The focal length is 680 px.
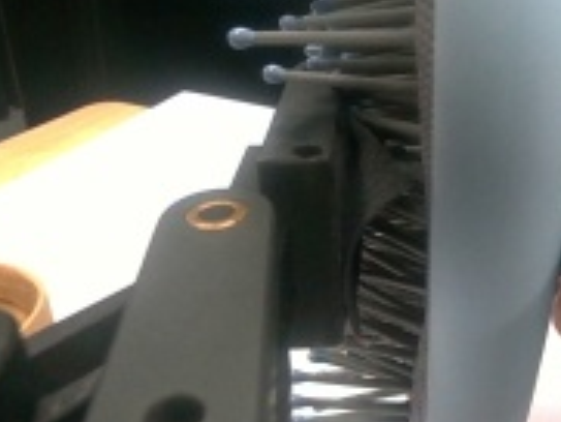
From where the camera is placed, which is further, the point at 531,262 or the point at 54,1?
the point at 54,1

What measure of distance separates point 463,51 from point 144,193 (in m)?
0.440

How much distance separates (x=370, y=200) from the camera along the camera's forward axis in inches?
3.87

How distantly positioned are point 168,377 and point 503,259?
3.9 cm

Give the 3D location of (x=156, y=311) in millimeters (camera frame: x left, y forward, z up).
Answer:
(11, 67, -9)

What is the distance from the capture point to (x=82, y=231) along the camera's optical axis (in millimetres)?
449

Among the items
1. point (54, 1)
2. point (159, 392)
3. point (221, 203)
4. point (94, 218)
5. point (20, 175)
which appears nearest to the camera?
point (159, 392)

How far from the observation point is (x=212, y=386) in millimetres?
58

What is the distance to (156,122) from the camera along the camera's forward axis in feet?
1.997

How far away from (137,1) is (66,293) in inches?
49.91

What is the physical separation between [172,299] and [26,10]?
1.574m

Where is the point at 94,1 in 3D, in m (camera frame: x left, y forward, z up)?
(0.375, 1.466, 0.435)

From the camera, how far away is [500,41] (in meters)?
0.065

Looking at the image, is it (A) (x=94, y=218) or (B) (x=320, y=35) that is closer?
(B) (x=320, y=35)

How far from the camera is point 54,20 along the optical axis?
1.516 meters

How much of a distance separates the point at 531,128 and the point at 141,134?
1.766 feet

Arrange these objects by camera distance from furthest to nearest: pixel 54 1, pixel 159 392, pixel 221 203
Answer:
pixel 54 1 → pixel 221 203 → pixel 159 392

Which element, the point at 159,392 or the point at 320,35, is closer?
the point at 159,392

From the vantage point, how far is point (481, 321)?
0.080 m

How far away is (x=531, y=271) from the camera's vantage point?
0.076m

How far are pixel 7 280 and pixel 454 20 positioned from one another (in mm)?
238

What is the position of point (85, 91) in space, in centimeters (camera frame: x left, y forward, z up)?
(42.1, 159.2, 26.8)

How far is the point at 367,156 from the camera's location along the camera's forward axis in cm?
10.1
